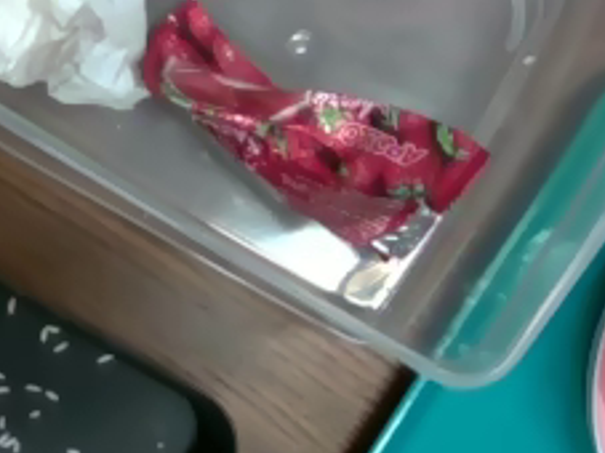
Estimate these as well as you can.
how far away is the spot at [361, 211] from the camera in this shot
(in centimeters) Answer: Close to 31 centimeters.
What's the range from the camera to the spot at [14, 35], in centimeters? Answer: I'd say 30 centimeters.
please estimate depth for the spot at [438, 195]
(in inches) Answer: It's 12 inches away.
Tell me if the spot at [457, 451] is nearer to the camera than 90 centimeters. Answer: Yep
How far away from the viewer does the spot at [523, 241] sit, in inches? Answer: 14 inches or so.
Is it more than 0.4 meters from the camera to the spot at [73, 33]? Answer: Nope
